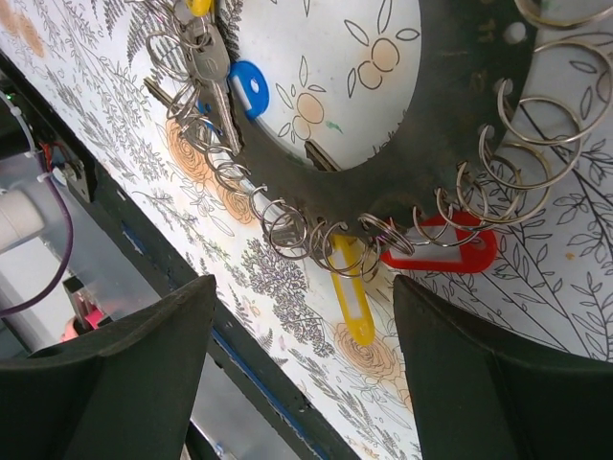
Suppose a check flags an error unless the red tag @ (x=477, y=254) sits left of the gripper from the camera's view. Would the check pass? no
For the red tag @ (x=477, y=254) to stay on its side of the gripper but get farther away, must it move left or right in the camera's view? right
